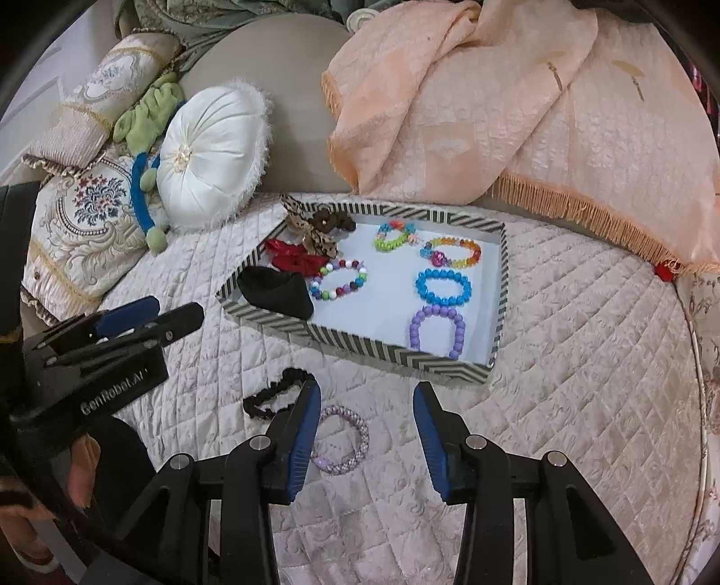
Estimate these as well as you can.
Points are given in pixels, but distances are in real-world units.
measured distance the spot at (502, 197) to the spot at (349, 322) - 32.4 cm
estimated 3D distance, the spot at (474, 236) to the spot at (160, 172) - 76.5 cm
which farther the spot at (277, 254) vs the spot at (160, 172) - the spot at (160, 172)
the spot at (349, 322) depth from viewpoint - 30.5 cm
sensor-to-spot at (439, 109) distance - 33.8 cm
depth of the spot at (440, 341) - 27.0 cm
